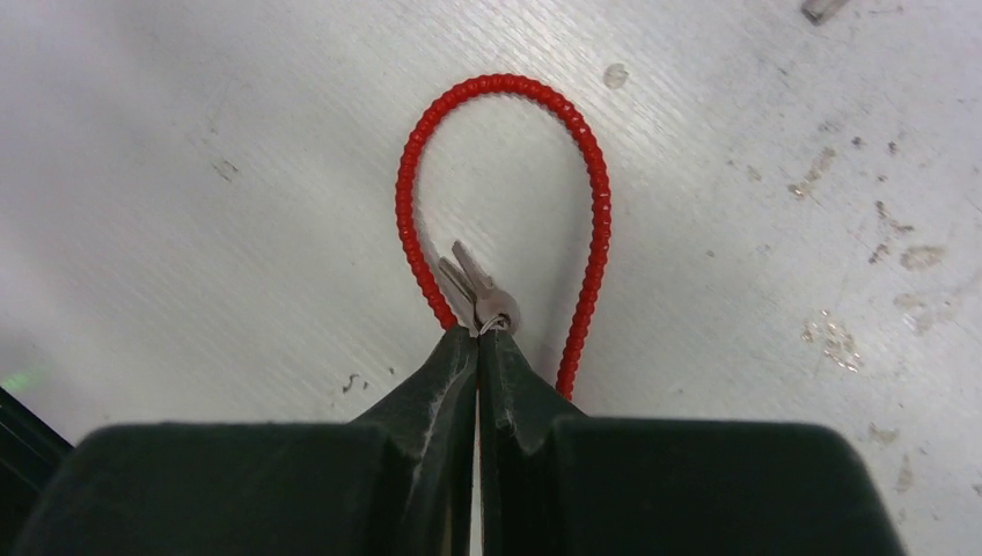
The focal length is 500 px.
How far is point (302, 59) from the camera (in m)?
0.152
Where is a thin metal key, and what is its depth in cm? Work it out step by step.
Pixel: (482, 301)
Endpoints: (440, 258), (511, 333)
Size in the image = √((511 - 440)² + (333 - 258)²) = 103 px
Real size ≈ 3.3 cm
Distance from the camera = focal length × real size / size in the image = 500 × 3.3 / 103 = 16.0 cm
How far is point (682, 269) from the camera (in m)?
0.150
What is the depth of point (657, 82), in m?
0.139
